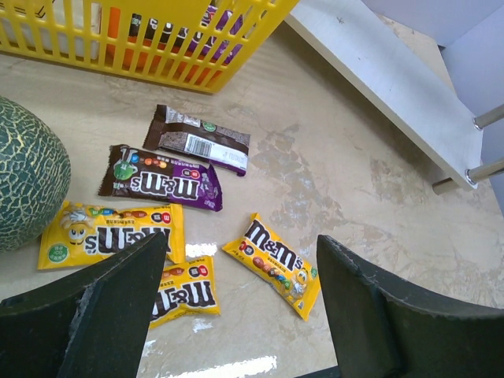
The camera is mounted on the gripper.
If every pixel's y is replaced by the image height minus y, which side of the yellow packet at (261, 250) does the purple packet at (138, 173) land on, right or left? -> left
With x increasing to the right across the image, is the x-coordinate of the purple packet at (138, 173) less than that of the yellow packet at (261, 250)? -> yes
